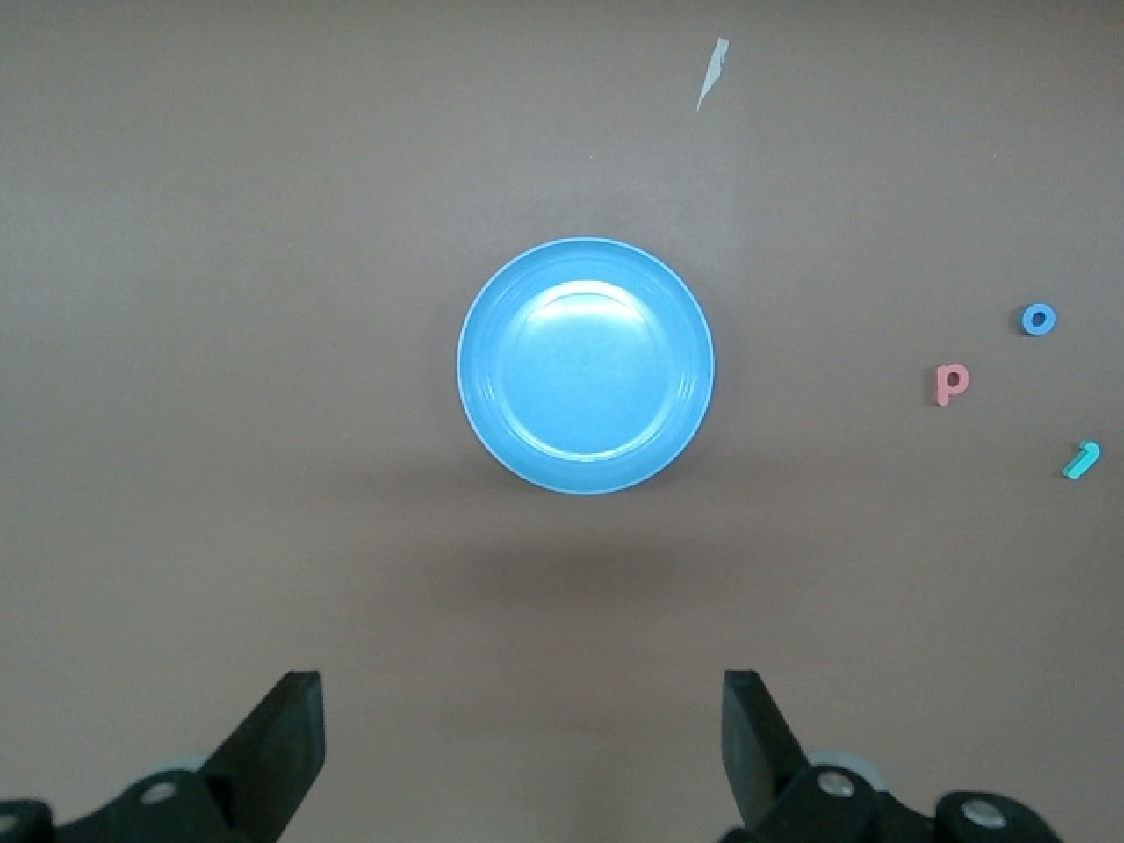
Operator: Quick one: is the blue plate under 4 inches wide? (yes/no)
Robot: No
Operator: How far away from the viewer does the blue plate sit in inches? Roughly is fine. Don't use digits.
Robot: Twenty-one inches
